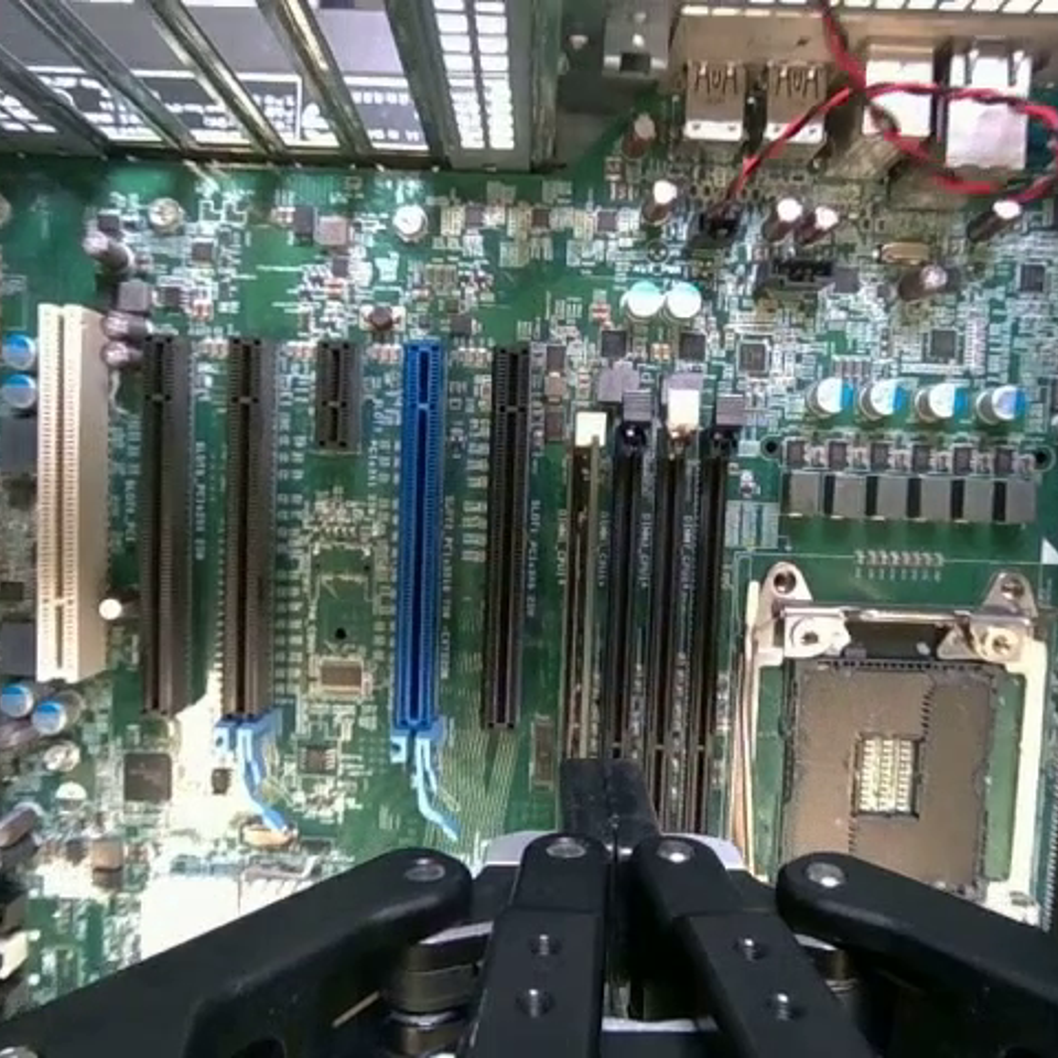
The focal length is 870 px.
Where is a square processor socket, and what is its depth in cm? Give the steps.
Location: (898, 752)
Edges: (792, 764), (986, 779)
Span in the image = √((986 - 792)² + (779 - 764)²) = 195 px
Actual span ≈ 4.8 cm
Depth = focal length × actual span / span in the image = 870 × 4.8 / 195 = 21.4 cm
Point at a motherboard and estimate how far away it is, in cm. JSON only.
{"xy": [355, 642], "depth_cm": 21.0}
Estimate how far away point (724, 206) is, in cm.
18.6
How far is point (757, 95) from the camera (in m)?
0.193
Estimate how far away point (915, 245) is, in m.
0.203
